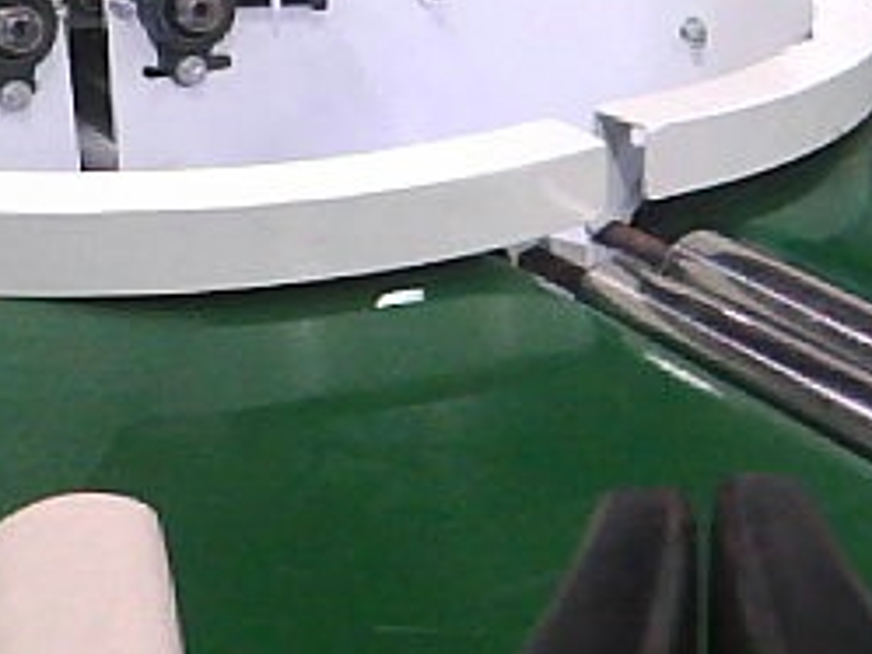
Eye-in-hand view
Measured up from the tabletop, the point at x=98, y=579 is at 57 millimetres.
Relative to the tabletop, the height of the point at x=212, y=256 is 20 millimetres.
